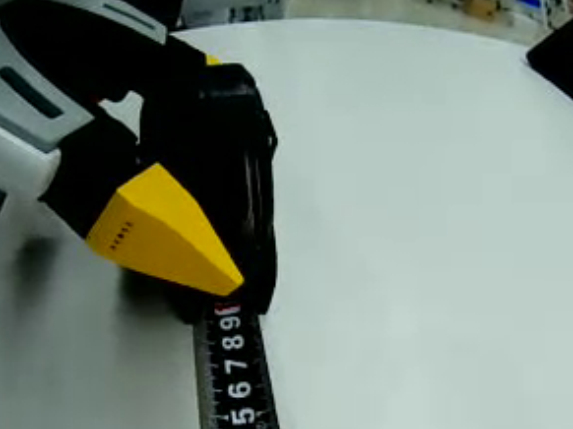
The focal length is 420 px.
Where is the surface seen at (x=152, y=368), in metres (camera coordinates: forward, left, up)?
(0.152, 0.054, -0.060)

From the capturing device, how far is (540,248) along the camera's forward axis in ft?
0.671

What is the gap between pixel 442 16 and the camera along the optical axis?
9.892 ft

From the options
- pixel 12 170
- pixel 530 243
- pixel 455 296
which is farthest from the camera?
pixel 530 243

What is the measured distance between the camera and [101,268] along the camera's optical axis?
0.193 meters

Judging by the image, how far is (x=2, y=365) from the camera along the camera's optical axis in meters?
0.150

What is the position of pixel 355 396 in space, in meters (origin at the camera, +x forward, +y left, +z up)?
(0.144, -0.027, -0.067)

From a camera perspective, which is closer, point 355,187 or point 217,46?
point 355,187

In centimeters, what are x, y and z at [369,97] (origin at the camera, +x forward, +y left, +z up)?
(32.0, -6.5, 9.6)

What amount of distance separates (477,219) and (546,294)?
5.7cm

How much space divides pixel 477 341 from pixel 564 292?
0.228ft

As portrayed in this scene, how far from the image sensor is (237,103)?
0.140m

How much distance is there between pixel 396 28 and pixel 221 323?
1.570 ft

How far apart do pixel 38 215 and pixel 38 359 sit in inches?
4.27

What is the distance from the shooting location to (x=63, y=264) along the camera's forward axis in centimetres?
19.5

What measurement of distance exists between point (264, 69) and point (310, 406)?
1.002 feet

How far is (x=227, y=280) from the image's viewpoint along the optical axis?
13.2 centimetres

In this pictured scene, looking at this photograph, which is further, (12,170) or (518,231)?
(518,231)

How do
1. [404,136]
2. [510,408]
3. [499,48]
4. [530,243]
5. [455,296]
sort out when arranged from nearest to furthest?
[510,408]
[455,296]
[530,243]
[404,136]
[499,48]

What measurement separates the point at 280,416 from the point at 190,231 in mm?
75

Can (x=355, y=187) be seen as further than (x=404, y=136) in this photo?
No

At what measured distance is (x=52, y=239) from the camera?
0.211m

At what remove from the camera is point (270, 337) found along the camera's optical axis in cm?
16.4
